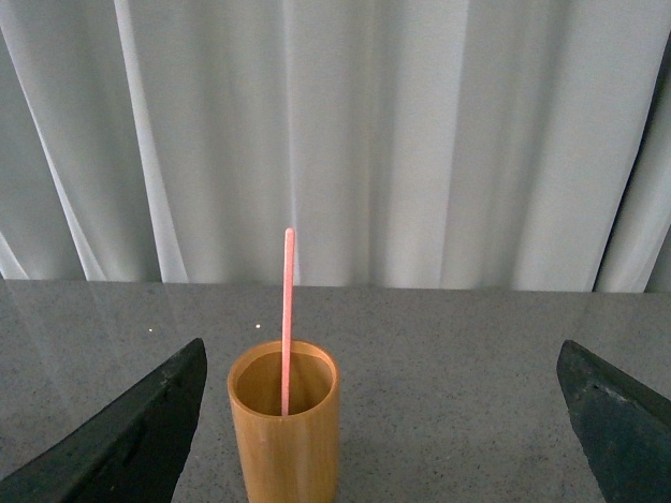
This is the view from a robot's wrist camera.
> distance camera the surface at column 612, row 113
About 50.5 cm.
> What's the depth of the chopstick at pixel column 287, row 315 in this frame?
About 33.6 cm.
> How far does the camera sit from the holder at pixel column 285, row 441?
About 28.8 cm.
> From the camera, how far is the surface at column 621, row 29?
About 46.1 cm.
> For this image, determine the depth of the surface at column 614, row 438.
About 7.9 cm.
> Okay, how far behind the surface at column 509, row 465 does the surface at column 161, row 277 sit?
About 29.9 cm.
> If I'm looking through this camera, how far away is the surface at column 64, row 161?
About 55.4 cm.
